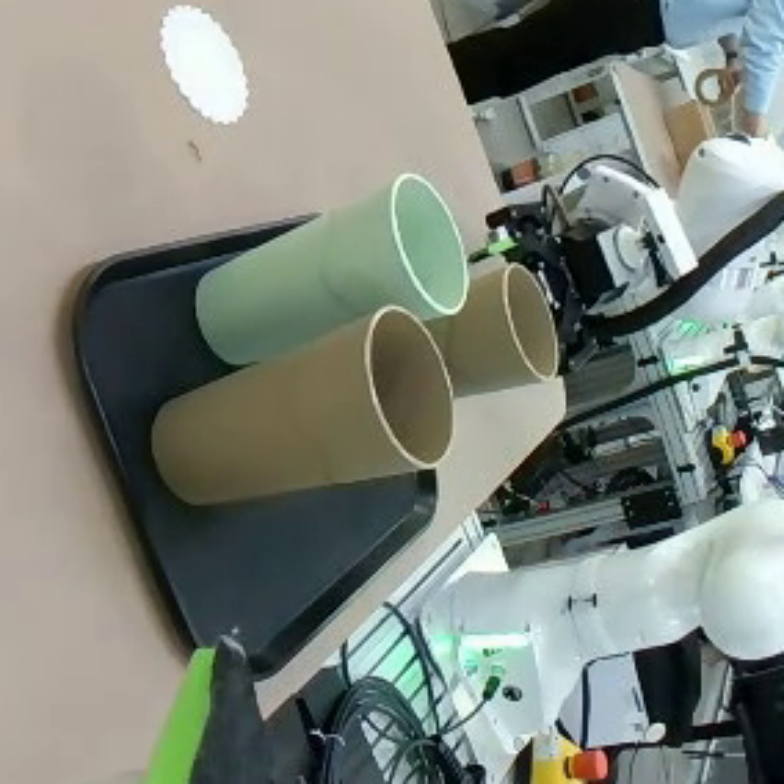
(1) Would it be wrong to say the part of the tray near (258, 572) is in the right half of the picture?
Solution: yes
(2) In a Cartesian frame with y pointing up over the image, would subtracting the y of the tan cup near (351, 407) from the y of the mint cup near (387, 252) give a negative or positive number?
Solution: positive
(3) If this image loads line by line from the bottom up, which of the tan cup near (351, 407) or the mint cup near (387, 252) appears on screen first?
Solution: the tan cup
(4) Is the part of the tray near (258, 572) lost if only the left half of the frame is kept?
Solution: no
